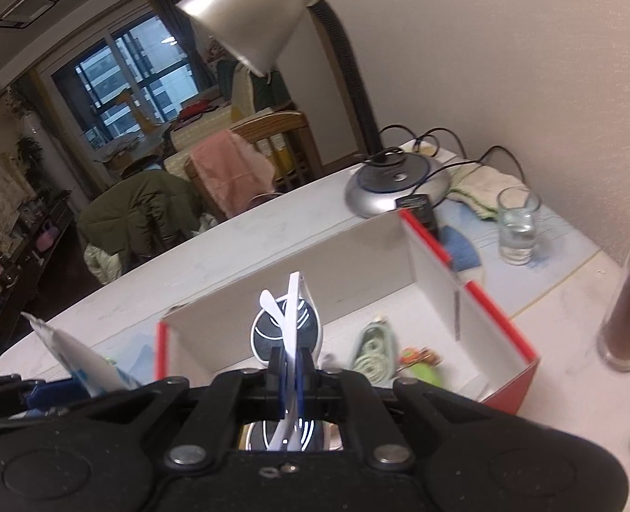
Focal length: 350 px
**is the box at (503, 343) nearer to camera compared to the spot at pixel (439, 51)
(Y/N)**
Y.

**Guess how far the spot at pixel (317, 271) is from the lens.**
35.3 cm.

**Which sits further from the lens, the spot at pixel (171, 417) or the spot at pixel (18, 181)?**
The spot at pixel (18, 181).

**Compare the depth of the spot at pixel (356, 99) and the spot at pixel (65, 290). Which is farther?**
The spot at pixel (65, 290).

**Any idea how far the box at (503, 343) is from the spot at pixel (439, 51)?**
57.2 cm.

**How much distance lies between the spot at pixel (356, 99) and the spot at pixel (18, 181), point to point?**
442.5 cm.

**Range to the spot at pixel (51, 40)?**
268.4 cm.

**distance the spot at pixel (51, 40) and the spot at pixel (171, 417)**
494.8 cm.

